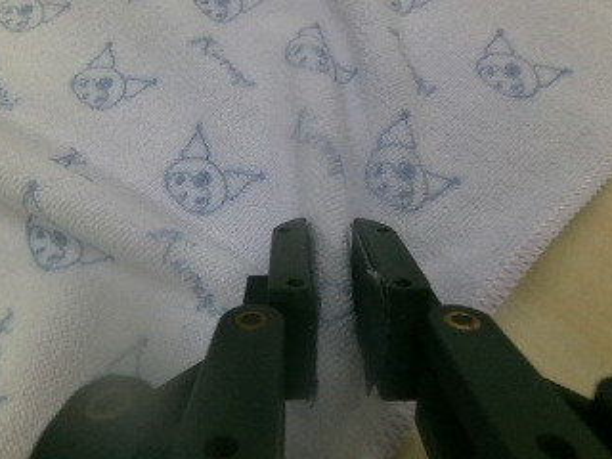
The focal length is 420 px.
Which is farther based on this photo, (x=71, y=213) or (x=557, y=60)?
(x=557, y=60)

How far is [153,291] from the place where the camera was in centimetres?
9.8

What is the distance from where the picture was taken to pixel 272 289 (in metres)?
0.075

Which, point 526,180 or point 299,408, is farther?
point 526,180

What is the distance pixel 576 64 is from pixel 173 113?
127 millimetres

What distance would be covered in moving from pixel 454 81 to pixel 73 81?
127 millimetres

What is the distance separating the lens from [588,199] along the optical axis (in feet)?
0.363

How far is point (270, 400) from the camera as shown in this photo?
0.175 feet

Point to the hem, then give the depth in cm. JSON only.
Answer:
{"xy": [559, 220], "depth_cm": 10.5}

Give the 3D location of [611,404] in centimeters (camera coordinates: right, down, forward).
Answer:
(3.9, 2.3, 5.4)

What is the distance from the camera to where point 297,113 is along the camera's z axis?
0.125 metres

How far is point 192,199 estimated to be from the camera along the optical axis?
0.112m

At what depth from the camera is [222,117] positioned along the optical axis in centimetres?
12.8

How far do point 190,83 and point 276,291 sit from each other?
0.302ft

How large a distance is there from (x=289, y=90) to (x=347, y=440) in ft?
0.328

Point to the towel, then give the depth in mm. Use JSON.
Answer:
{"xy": [176, 123], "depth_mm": 126}

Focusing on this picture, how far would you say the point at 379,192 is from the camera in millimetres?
113

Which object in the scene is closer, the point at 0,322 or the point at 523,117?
the point at 0,322

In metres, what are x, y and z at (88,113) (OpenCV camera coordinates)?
(-0.070, -0.037, 0.131)
